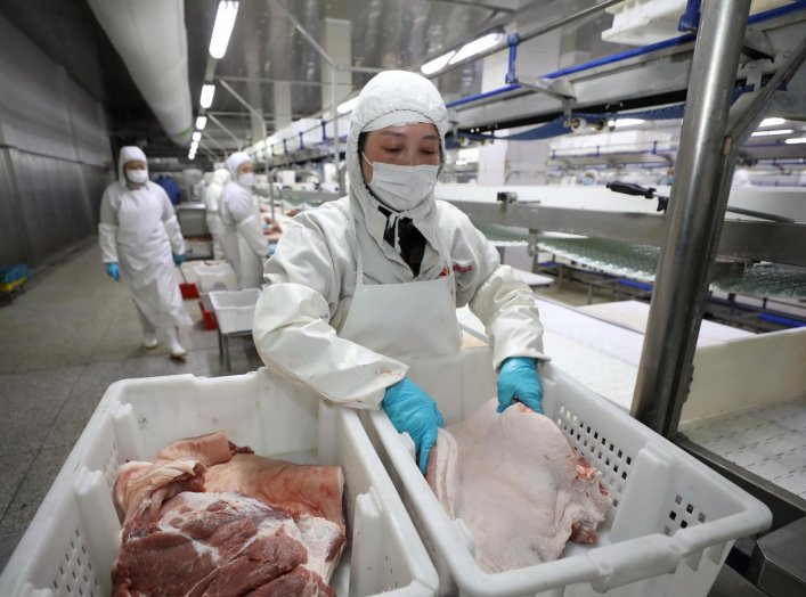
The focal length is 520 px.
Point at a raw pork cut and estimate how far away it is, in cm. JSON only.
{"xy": [227, 524], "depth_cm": 80.9}
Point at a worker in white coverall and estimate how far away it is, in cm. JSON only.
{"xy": [393, 276], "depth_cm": 109.9}
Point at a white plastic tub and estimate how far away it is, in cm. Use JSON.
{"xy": [234, 309], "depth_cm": 223.9}
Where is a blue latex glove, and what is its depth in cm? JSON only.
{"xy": [414, 416], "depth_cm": 90.6}
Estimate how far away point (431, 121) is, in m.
1.008
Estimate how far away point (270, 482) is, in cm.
95.7
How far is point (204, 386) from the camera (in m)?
1.020
